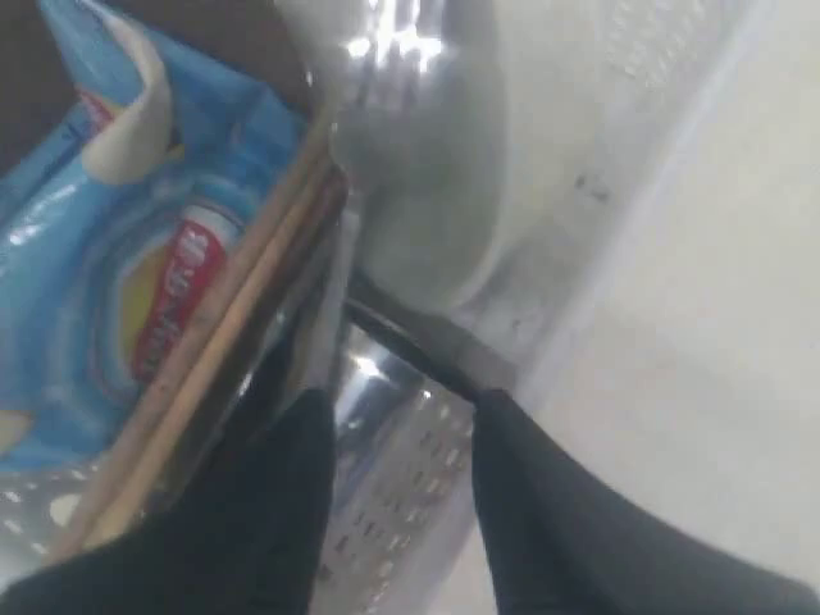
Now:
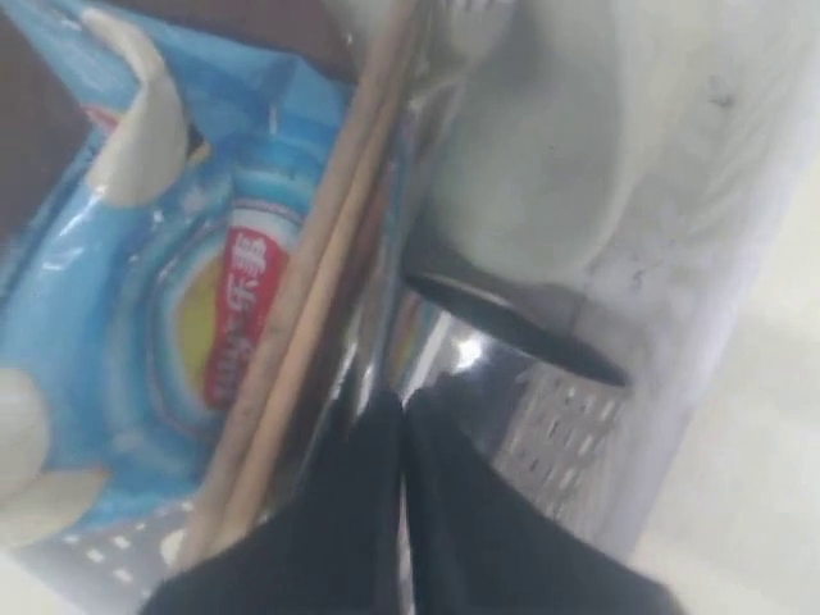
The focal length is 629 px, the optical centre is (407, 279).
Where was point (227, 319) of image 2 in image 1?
[162, 301]
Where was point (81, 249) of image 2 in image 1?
[63, 213]
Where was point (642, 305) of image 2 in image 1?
[515, 347]
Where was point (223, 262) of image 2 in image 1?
[169, 249]
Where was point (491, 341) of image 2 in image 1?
[392, 353]
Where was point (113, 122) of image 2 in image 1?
[104, 110]
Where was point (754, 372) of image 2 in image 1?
[593, 413]
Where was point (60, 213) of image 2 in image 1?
[50, 178]
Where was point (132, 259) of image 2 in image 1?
[102, 230]
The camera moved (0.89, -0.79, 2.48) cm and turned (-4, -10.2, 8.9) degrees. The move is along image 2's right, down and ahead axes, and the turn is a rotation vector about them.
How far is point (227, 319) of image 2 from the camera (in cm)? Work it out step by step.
Same point in image 1: (162, 301)
Lens distortion: small
Corrected for the turn = (162, 301) rotated by (4, 10.2, -8.9) degrees = (286, 284)
Parallax in x = 286 - 227 = 59 px
Pixels from centre = 286 - 407 = -121 px
Depth = (focal length × move right - pixels from centre × move ahead) / parallax = (629 × 0.89 - (-121) × 2.48) / 59 = (559.81 - (-300.08)) / 59 = 859.89 / 59 = 14.6 cm
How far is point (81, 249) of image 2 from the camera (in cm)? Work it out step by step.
Same point in image 1: (63, 213)
Lens distortion: small
Corrected for the turn = (63, 213) rotated by (4, 10.2, -8.9) degrees = (186, 217)
Parallax in x = 186 - 81 = 105 px
Pixels from centre = 186 - 407 = -221 px
Depth = (focal length × move right - pixels from centre × move ahead) / parallax = (629 × 0.89 - (-221) × 2.48) / 105 = (559.81 - (-548.08)) / 105 = 1107.89 / 105 = 10.6 cm
